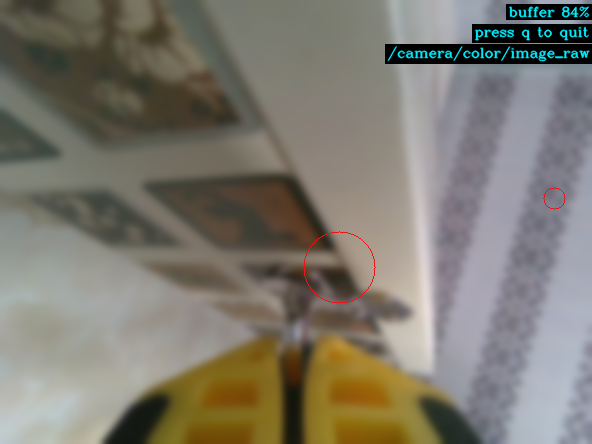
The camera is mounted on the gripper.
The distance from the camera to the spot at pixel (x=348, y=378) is 7 cm.
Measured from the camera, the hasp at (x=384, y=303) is 10 cm away.
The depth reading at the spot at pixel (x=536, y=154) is 65 cm.
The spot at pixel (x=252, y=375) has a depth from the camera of 7 cm.
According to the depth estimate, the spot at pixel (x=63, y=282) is 14 cm from the camera.
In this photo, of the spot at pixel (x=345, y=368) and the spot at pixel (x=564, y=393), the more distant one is the spot at pixel (x=564, y=393).
